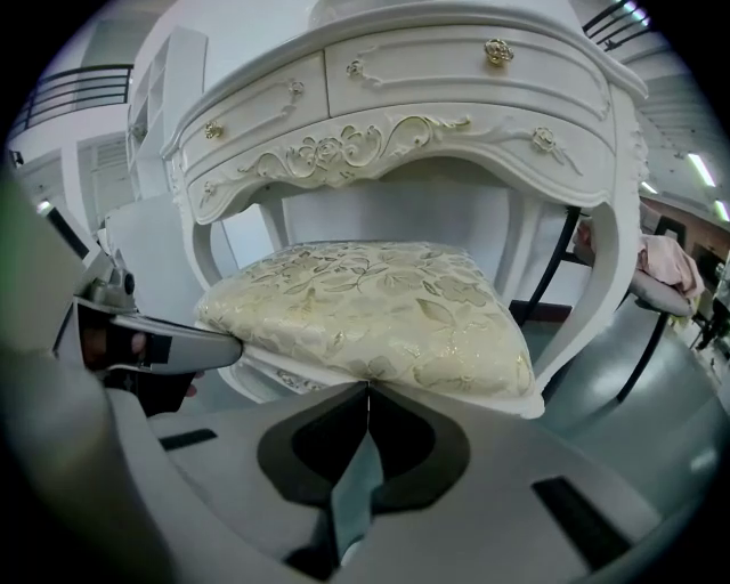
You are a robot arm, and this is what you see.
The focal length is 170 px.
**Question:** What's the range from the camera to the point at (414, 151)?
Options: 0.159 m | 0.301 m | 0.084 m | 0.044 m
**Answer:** 0.159 m

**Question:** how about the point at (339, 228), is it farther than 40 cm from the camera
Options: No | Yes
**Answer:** Yes

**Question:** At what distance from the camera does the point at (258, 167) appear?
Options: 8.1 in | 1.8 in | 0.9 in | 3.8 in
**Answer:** 8.1 in

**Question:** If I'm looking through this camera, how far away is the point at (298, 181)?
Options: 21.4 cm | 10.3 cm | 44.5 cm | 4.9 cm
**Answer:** 21.4 cm

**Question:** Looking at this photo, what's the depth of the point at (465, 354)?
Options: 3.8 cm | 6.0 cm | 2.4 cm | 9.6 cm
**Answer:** 9.6 cm

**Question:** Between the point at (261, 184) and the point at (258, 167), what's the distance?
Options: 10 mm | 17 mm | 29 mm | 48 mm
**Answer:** 29 mm

